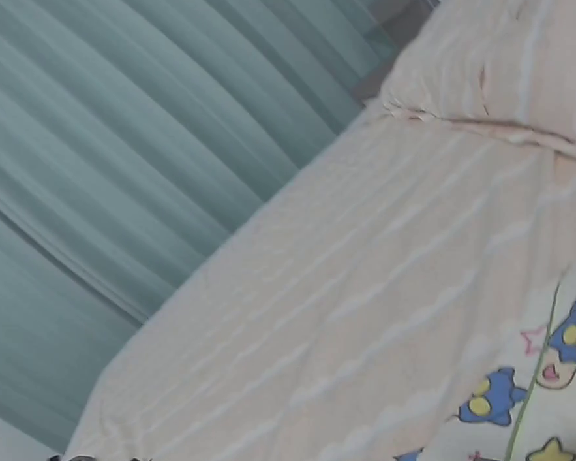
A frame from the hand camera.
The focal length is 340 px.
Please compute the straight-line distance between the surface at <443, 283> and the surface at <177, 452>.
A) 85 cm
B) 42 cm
B
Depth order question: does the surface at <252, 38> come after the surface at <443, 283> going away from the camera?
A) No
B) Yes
B
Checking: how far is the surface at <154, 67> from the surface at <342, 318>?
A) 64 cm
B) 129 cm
B
